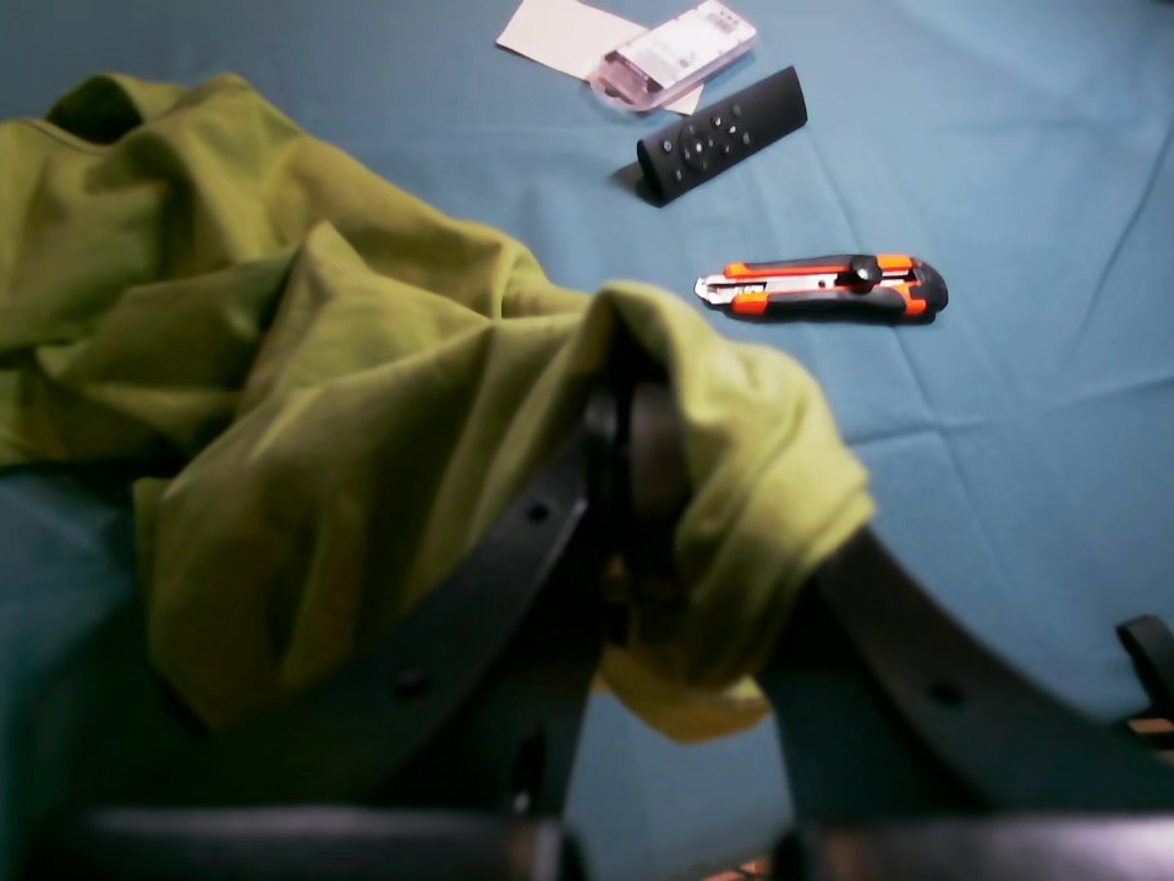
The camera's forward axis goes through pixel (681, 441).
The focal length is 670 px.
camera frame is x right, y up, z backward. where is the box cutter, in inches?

3.3, 3.7, -16.0

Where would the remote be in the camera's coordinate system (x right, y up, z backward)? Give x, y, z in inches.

1.1, 7.9, -17.2

